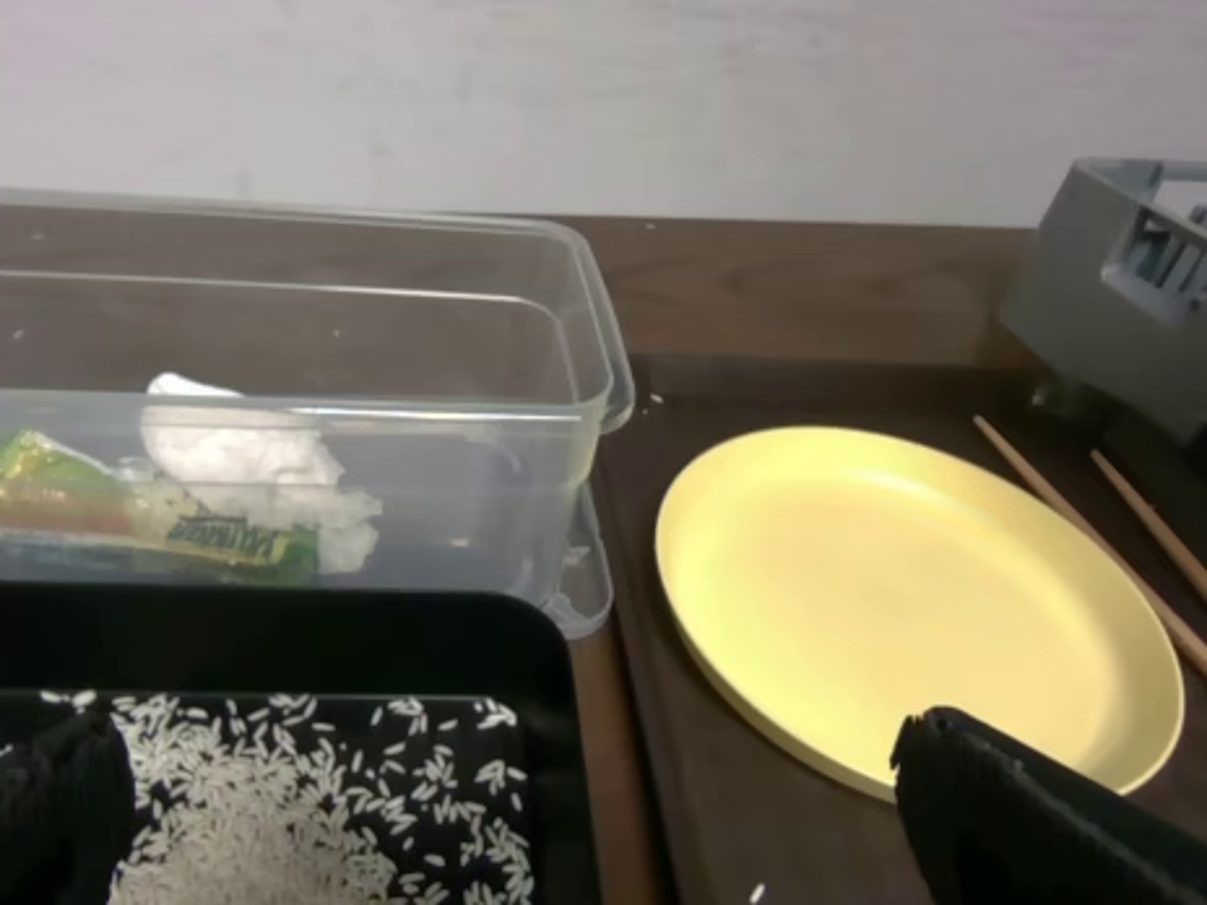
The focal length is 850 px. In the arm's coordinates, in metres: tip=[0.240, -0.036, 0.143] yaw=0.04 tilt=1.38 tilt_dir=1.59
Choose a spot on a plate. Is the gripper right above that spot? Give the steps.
Plate: pixel (888, 591)
Where the gripper would land: below the image
Offset right in the image ≈ 0.164 m
Offset up in the image ≈ 0.176 m
Image right, in the arm's axes = (cos(yaw), sin(yaw)) = (cos(0.04), sin(0.04)) = (0.999, 0.040)
Image up, in the arm's axes = (-sin(yaw), cos(yaw)) = (-0.040, 0.999)
Move = offset right * image right + offset up * image up = 0.164 * (0.999, 0.040) + 0.176 * (-0.040, 0.999) = (0.157, 0.182) m
Goal = tip + move = (0.240, -0.036) + (0.157, 0.182) = (0.397, 0.146) m
Distance to move = sqrt(0.157^2 + 0.182^2) = 0.240 m
Lined up (within 0.02 m)? 0.240 >= 0.02, so no
